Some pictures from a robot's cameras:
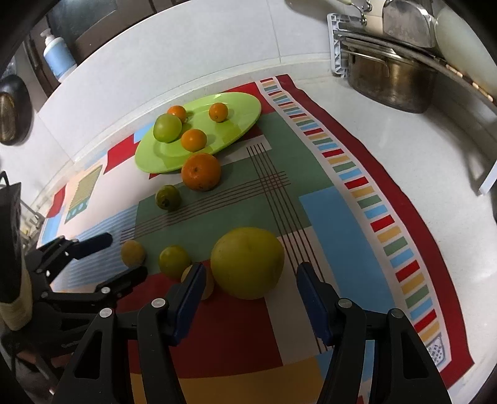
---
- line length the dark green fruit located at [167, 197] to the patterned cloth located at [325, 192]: 0.160 metres.
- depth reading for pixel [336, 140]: 0.210 metres.
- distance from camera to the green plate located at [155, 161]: 0.249 metres.
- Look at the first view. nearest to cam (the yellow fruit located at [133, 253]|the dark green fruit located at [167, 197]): The yellow fruit.
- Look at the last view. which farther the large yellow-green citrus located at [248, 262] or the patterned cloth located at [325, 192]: The patterned cloth.
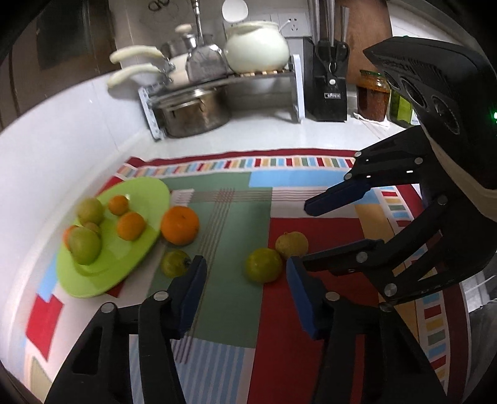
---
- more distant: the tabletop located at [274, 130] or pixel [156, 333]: The tabletop located at [274, 130].
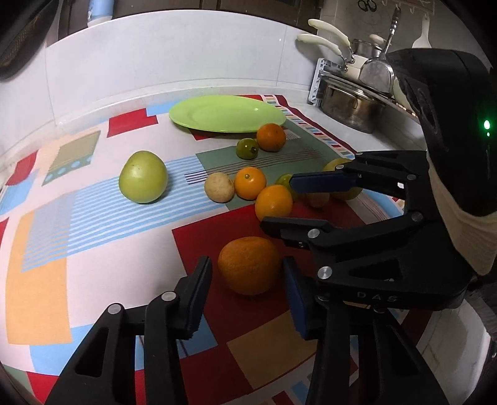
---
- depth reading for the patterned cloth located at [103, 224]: 0.147 metres.
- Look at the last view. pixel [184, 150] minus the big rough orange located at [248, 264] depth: 0.137 metres.
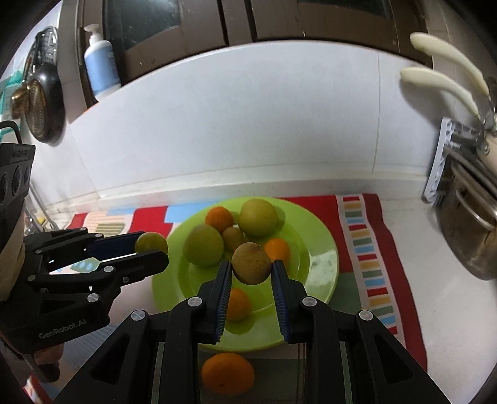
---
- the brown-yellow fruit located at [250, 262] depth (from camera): 0.112 metres.
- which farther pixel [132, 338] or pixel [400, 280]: Pixel [400, 280].
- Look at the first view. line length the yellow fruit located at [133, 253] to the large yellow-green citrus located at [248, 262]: 0.127 metres.
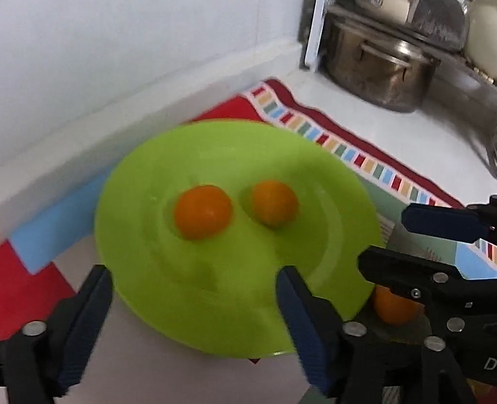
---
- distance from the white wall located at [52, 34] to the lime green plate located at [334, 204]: 0.255 metres.
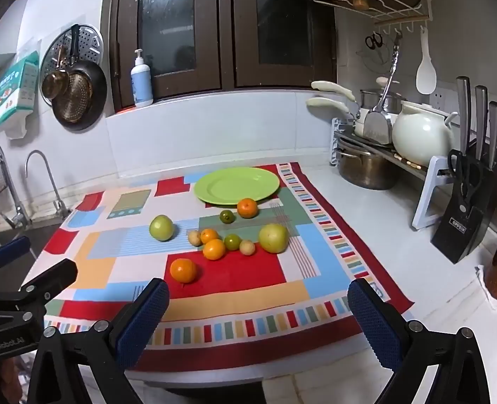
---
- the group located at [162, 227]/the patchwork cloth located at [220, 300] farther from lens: The group.
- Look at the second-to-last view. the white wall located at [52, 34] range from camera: 0.144 metres.
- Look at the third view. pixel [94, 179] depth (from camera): 0.187 metres.
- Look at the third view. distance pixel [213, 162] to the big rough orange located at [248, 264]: 0.158 metres.
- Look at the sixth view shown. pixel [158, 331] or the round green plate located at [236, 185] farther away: The round green plate located at [236, 185].
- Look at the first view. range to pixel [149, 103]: 0.325 metres.
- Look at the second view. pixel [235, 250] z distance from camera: 0.184 metres.
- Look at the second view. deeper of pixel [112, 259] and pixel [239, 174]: Pixel [239, 174].
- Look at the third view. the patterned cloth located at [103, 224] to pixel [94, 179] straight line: 0.089 metres.
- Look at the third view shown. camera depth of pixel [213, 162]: 0.229 metres.
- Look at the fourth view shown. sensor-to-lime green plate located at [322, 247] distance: 0.206 metres.
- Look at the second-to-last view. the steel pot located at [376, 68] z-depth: 0.381 metres.
